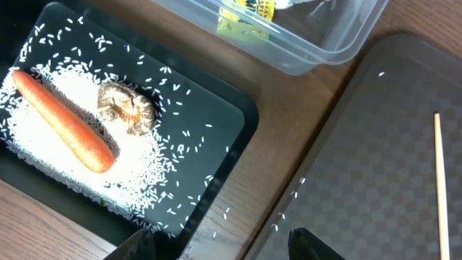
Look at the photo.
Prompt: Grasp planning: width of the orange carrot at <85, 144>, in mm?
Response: 24 mm.

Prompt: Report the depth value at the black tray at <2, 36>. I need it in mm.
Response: 267 mm.

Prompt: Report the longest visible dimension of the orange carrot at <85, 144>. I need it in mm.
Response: 138 mm.

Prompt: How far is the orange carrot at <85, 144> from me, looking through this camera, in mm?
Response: 260 mm.

